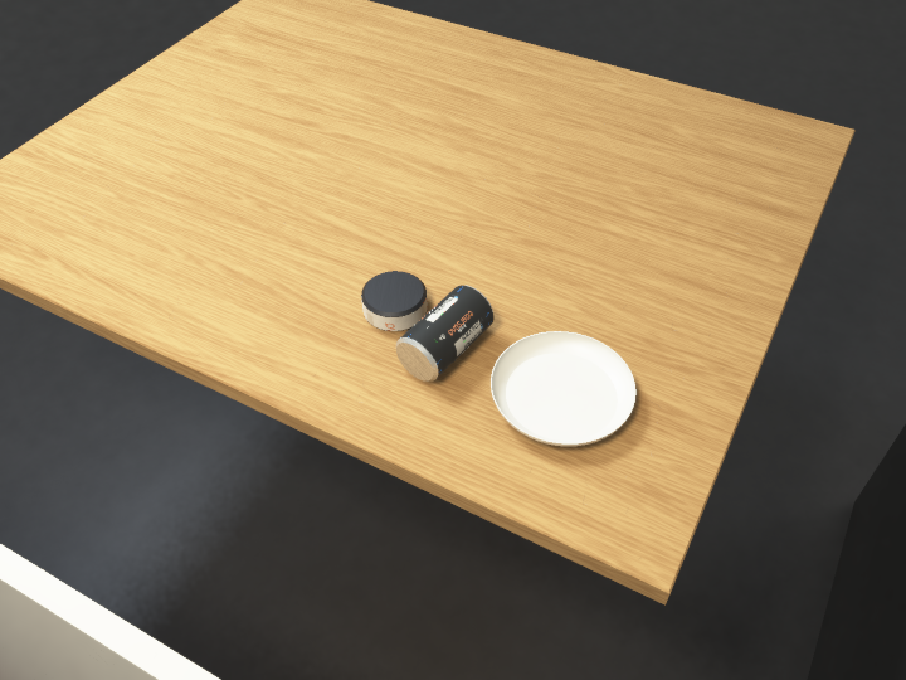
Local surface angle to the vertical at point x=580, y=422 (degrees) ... 90 deg
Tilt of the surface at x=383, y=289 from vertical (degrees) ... 90 deg
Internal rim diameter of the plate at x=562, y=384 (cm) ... 17.0 cm
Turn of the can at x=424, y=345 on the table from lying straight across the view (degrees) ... 52 deg
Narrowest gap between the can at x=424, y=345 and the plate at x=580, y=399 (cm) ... 3.9 cm
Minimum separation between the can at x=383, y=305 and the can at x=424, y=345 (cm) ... 2.2 cm
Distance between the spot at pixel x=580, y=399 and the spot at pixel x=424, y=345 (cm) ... 19.9 cm
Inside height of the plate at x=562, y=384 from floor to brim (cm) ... 2.0 cm
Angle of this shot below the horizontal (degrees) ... 48 deg
